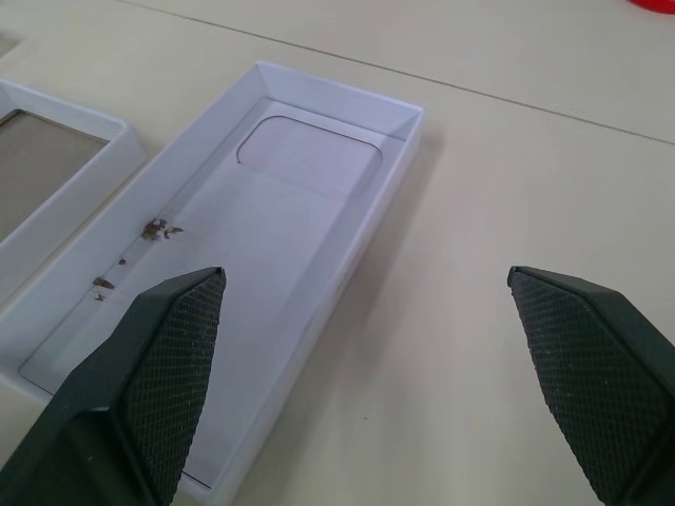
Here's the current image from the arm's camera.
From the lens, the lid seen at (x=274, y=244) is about 8.0 in away.
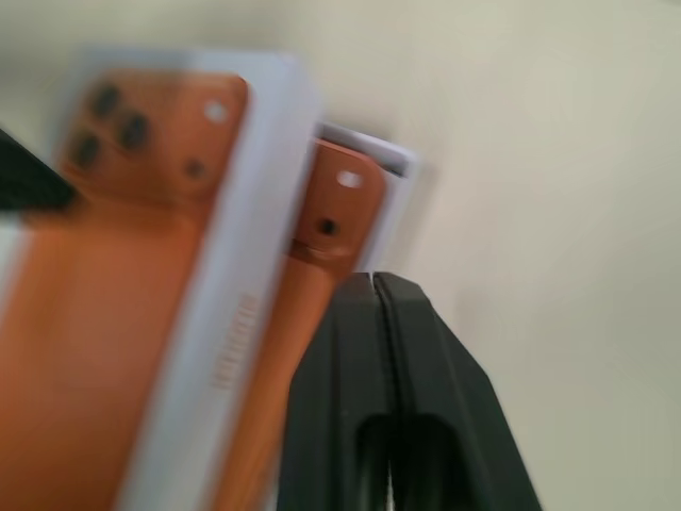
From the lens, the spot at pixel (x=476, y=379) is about 2.5 in away.
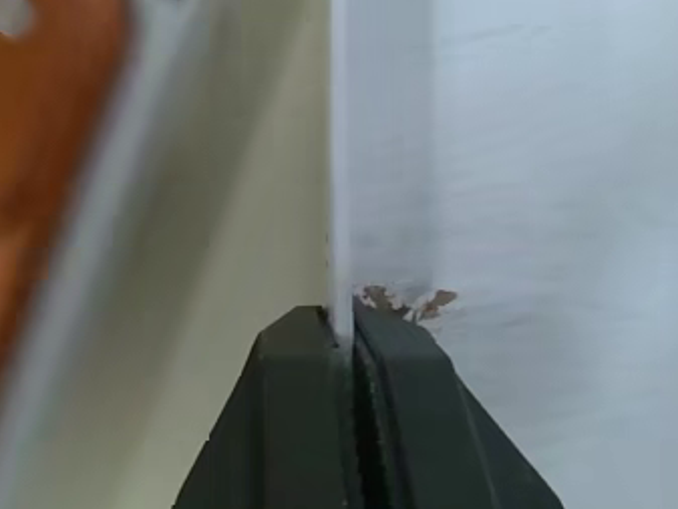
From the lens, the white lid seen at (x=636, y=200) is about 4.6 in away.
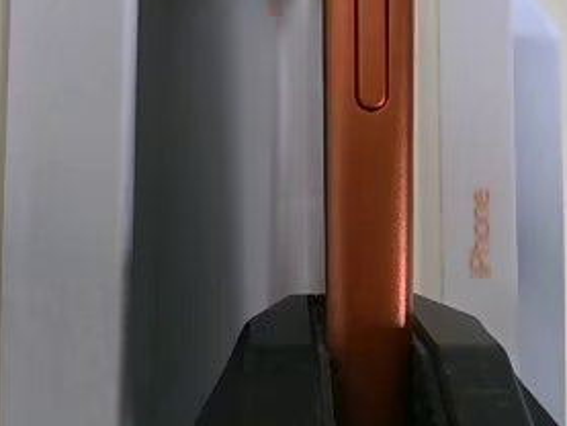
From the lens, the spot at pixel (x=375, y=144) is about 3.1 in away.
